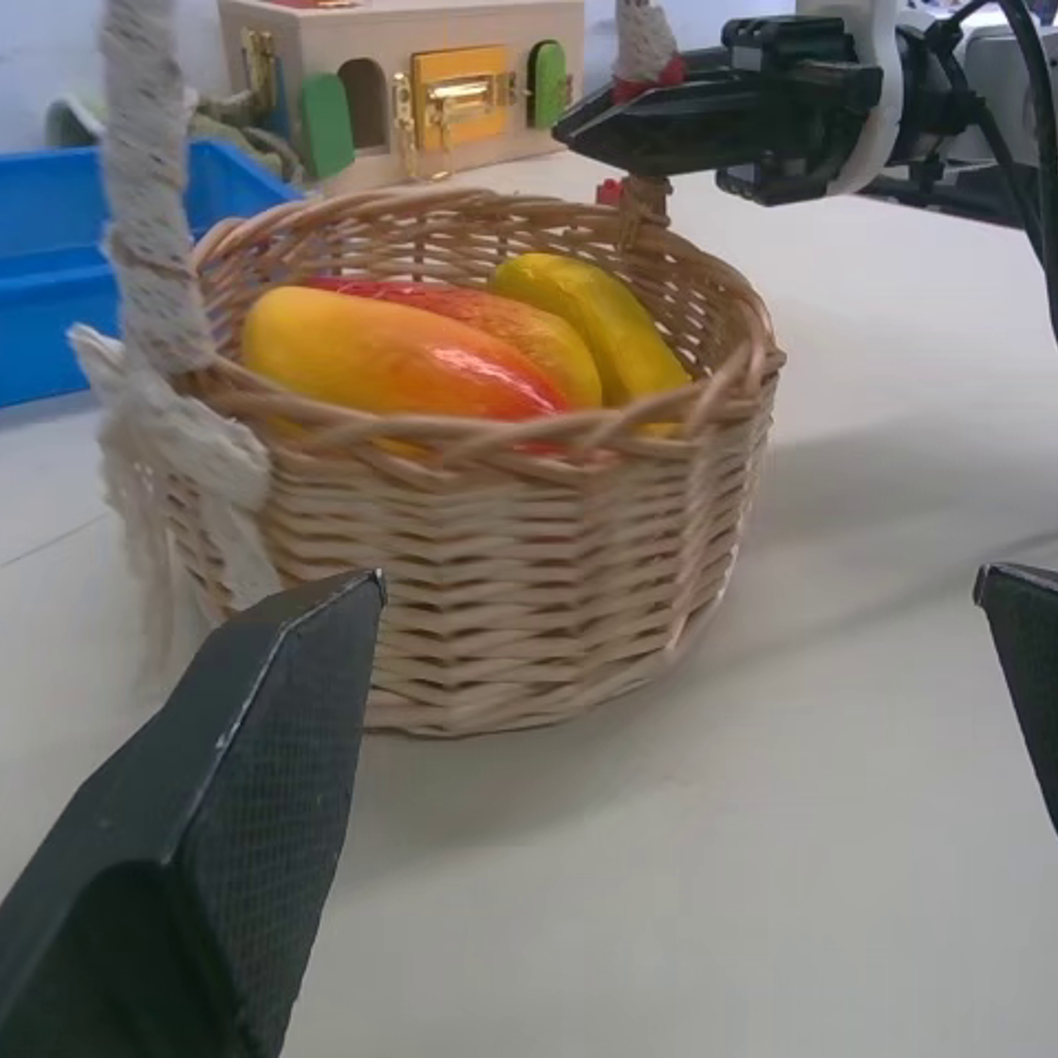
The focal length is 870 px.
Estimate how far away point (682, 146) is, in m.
0.29
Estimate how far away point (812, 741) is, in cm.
25.5
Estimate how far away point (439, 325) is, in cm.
24.9
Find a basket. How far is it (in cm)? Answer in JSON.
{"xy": [556, 552], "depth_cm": 21.0}
